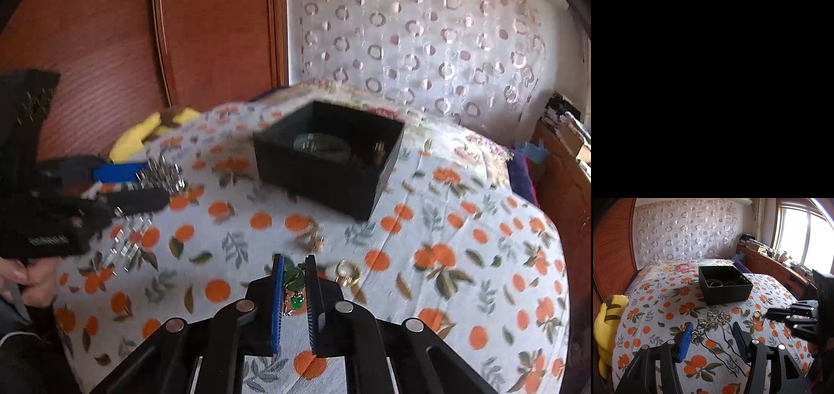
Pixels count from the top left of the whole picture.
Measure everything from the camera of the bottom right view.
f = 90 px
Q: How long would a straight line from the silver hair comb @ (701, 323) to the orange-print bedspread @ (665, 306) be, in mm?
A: ~151 millimeters
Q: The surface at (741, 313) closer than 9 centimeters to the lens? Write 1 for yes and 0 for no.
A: 0
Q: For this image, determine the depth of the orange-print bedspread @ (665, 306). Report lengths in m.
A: It's 0.221 meters away.
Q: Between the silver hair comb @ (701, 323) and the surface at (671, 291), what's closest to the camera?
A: The silver hair comb @ (701, 323) is nearer.
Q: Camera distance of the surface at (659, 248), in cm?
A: About 152.0 centimeters from the camera.
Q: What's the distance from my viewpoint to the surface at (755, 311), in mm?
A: 238 millimeters from the camera.
